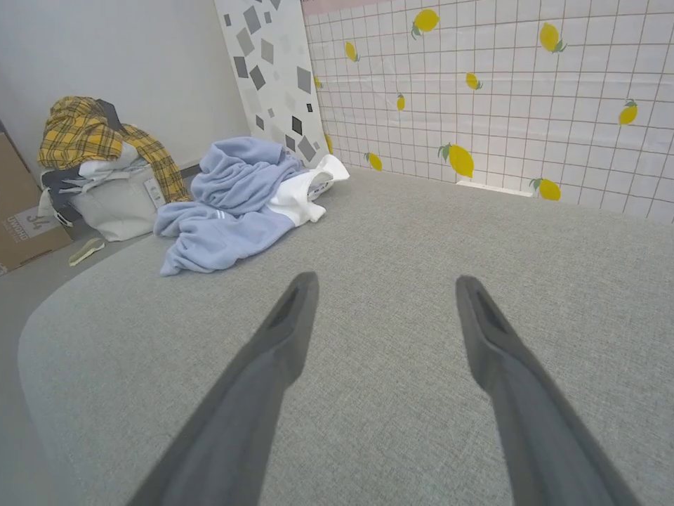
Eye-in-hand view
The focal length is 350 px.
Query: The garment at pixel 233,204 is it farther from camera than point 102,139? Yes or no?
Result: no
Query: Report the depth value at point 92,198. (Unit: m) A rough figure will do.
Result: It's roughly 1.34 m from the lens.
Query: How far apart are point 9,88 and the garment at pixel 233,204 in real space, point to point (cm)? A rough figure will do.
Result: It comes to 162 cm.
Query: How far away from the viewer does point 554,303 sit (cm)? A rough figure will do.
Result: Maybe 24 cm.
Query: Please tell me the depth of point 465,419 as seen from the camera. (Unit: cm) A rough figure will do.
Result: It's 19 cm away.
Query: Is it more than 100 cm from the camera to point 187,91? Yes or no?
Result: yes
